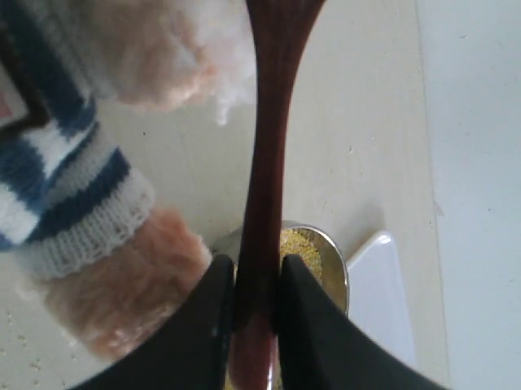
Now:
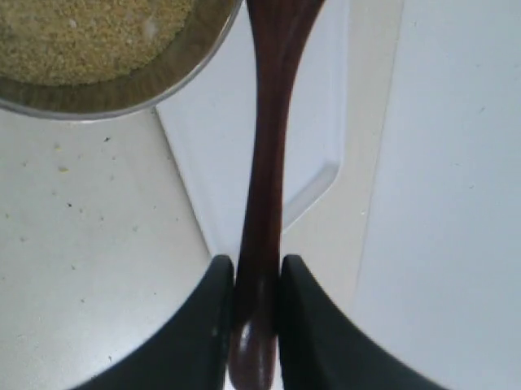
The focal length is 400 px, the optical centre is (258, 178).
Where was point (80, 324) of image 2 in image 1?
out of view
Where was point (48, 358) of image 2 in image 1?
out of view
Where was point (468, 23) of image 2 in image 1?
[493, 250]
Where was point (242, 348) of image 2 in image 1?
moved
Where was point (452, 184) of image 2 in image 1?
out of view
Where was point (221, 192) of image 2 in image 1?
out of view
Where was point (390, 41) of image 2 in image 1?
[433, 261]
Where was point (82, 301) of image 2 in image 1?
out of view
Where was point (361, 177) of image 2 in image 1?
[436, 369]
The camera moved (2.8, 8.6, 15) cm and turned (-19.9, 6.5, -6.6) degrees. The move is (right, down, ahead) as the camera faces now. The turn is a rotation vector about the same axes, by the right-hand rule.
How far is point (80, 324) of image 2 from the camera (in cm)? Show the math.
Match in image 1: out of view, so can't triangulate
Depth ≈ 28.3 cm
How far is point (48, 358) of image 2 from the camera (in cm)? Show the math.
Match in image 1: out of view, so can't triangulate
Depth ≈ 27.5 cm
